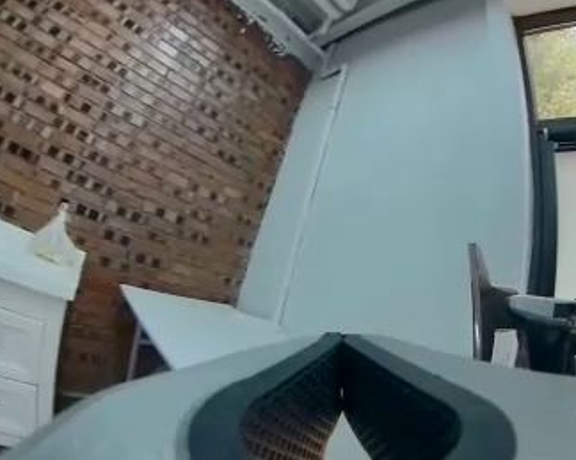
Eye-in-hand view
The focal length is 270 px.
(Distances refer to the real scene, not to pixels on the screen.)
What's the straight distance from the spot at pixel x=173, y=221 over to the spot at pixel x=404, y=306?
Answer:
44.8 inches
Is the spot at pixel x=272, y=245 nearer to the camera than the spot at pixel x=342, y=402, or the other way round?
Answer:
the spot at pixel x=342, y=402
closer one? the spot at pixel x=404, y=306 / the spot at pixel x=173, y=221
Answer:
the spot at pixel x=404, y=306
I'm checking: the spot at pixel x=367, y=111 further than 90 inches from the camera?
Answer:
no
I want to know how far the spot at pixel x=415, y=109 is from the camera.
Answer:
40.8 inches
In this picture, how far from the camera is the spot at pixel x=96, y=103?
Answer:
41.9 inches
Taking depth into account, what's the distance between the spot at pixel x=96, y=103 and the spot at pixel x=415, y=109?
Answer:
57.6 inches
